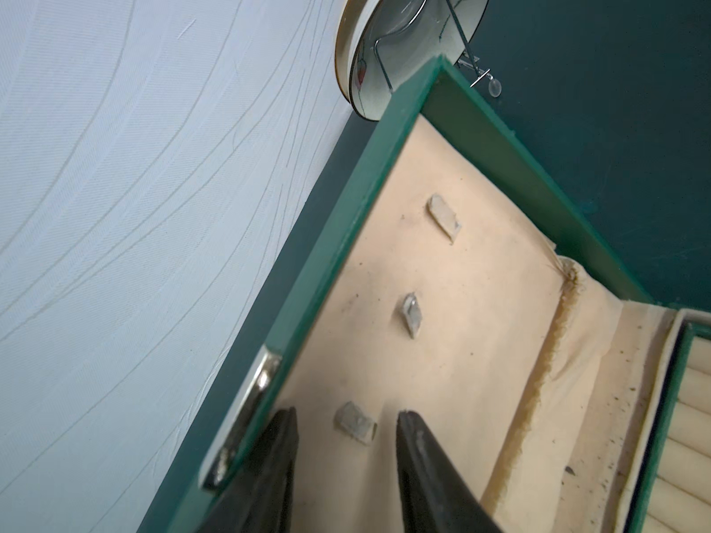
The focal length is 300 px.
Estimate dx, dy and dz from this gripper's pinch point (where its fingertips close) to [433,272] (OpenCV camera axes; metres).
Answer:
(0.033, -0.046, 0.025)

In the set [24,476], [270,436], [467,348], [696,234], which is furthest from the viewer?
[24,476]

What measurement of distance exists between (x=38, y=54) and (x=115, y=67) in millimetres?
60

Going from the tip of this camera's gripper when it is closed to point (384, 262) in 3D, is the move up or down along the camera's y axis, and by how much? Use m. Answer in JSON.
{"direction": "up", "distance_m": 0.050}

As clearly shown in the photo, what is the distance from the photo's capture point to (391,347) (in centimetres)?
11.1

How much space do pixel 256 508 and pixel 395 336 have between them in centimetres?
6.5

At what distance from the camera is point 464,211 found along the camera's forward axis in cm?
12.6

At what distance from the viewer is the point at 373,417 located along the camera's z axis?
10.3 centimetres

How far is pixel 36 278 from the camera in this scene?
277 millimetres

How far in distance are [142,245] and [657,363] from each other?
1.458 ft

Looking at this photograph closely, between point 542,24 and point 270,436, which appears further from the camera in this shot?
point 542,24

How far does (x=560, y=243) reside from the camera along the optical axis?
14.6 centimetres

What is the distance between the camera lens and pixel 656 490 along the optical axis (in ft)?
0.454

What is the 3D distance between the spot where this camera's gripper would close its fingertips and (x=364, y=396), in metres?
0.010

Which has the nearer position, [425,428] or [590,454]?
[425,428]

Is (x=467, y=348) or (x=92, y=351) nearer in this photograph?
(x=467, y=348)

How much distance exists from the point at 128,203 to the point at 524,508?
1.371 ft

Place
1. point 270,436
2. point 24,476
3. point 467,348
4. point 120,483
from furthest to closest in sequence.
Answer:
point 120,483 → point 24,476 → point 467,348 → point 270,436

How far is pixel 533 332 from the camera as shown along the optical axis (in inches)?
5.74

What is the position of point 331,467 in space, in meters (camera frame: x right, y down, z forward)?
(-0.008, 0.059, 0.095)

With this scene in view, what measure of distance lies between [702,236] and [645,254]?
3.1 cm

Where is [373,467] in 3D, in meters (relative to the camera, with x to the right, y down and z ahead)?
(0.006, 0.063, 0.102)

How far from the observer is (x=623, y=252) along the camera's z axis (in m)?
0.225

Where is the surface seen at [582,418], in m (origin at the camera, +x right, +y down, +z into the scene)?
(0.115, 0.072, 0.155)

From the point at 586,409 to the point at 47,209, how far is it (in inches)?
17.75

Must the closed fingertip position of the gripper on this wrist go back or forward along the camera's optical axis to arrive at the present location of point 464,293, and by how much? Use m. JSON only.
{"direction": "forward", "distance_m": 0.032}

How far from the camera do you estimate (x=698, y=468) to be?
0.438 ft
